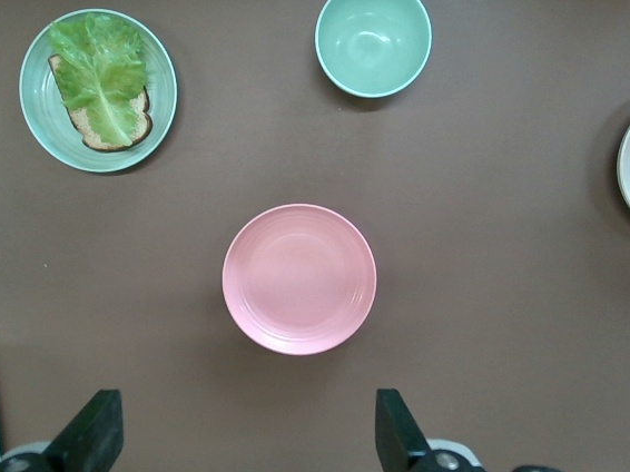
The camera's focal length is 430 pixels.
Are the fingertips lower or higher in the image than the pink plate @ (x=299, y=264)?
The fingertips are lower in the image.
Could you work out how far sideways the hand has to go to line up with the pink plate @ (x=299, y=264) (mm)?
40 mm to the right, approximately.
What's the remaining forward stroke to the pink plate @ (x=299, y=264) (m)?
About 0.409 m.
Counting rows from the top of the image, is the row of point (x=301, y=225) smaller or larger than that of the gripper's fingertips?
The row number is smaller for point (x=301, y=225).
